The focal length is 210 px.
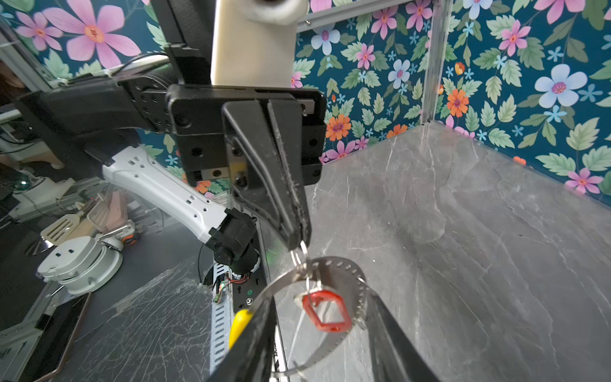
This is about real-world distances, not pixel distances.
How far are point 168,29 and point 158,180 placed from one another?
0.275m

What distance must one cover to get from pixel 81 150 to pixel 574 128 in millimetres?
948

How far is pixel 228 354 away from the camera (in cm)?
6.0

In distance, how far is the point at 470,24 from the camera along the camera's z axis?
620 mm

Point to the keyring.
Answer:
[344, 264]

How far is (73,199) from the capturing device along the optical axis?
828mm

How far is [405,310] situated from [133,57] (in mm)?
759

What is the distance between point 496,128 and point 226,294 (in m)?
0.845

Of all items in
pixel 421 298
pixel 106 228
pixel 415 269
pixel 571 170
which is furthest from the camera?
pixel 106 228

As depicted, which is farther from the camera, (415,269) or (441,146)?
(441,146)

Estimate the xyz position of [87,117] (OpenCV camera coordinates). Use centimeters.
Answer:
(-26.3, -7.1, 24.2)

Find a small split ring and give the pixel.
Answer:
(301,264)

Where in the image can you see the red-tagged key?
(325, 312)

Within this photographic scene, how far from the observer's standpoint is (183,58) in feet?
0.557

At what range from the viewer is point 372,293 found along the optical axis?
9.3 cm

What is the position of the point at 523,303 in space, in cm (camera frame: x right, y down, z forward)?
(34.1, 18.8, 36.0)

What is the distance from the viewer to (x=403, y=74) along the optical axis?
76.2cm

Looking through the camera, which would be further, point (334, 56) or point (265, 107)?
point (334, 56)

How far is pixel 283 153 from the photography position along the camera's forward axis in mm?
112

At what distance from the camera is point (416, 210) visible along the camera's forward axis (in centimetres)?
53.6
